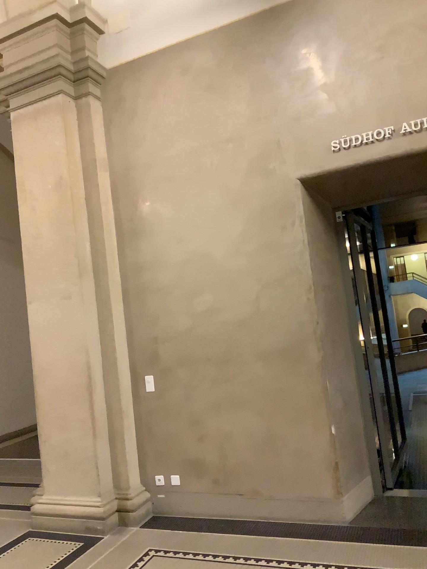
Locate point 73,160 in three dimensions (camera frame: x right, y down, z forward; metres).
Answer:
(-1.31, -1.12, 4.46)

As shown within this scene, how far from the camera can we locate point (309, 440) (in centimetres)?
376

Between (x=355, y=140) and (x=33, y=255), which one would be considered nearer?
(x=355, y=140)

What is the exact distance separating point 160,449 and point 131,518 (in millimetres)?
615

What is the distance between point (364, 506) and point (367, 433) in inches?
23.6

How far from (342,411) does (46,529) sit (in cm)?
274

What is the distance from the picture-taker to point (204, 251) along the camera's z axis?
13.7 feet

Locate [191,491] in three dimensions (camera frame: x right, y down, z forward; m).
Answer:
(-0.19, 1.87, 4.15)

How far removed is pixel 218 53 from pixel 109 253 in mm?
2059

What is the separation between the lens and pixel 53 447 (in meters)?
4.32

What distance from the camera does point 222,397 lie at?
13.4 feet

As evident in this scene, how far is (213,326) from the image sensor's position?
4121 mm

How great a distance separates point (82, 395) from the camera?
4234mm

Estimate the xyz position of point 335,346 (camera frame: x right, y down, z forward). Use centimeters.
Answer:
(104, 58, 400)

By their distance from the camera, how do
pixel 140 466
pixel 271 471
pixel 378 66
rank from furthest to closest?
pixel 140 466 > pixel 271 471 > pixel 378 66

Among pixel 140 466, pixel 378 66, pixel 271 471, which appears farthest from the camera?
pixel 140 466

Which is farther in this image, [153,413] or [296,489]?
[153,413]

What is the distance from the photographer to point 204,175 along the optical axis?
13.8 ft

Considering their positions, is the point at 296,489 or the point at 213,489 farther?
the point at 213,489

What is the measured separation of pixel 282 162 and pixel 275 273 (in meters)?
0.92

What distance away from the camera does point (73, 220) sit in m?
4.41

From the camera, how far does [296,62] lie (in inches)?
153

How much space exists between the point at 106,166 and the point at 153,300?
138 centimetres
